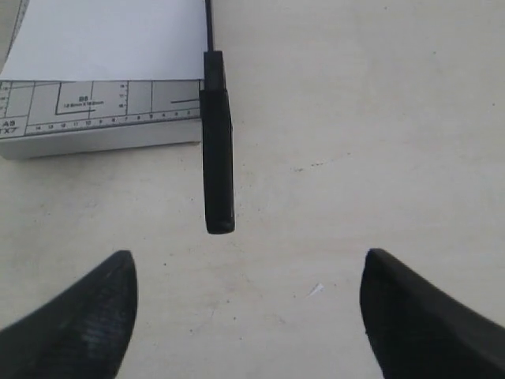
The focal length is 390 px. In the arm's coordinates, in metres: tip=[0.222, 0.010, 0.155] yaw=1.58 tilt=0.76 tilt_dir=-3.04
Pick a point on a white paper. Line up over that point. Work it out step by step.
White paper: pixel (69, 39)
Going straight down, the gripper lands at: (266, 312)
Gap right in the image ≈ -0.176 m
Gap up in the image ≈ 0.230 m
Image right, in the arm's axes = (cos(yaw), sin(yaw)) = (cos(1.58), sin(1.58)) = (-0.009, 1.000)
Image up, in the arm's axes = (-sin(yaw), cos(yaw)) = (-1.000, -0.009)
Move = gap right * image right + gap up * image up = -0.176 * (-0.009, 1.000) + 0.230 * (-1.000, -0.009) = (-0.228, -0.178) m
Target = tip + move = (0.222, 0.010) + (-0.228, -0.178) = (-0.006, -0.168) m
Distance to move = sqrt((-0.228)^2 + (-0.178)^2) = 0.289 m
Lined up before moving (within 0.02 m)? 0.289 >= 0.02, so no
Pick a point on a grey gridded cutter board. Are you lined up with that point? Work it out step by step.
Grey gridded cutter board: pixel (48, 118)
Going straight down, the gripper lands at: (266, 312)
Gap right in the image ≈ -0.175 m
Gap up in the image ≈ 0.147 m
Image right, in the arm's axes = (cos(yaw), sin(yaw)) = (cos(1.58), sin(1.58)) = (-0.009, 1.000)
Image up, in the arm's axes = (-sin(yaw), cos(yaw)) = (-1.000, -0.009)
Move = gap right * image right + gap up * image up = -0.175 * (-0.009, 1.000) + 0.147 * (-1.000, -0.009) = (-0.145, -0.176) m
Target = tip + move = (0.222, 0.010) + (-0.145, -0.176) = (0.077, -0.166) m
Distance to move = sqrt((-0.145)^2 + (-0.176)^2) = 0.228 m
Lined up (within 0.02 m)? 0.228 >= 0.02, so no
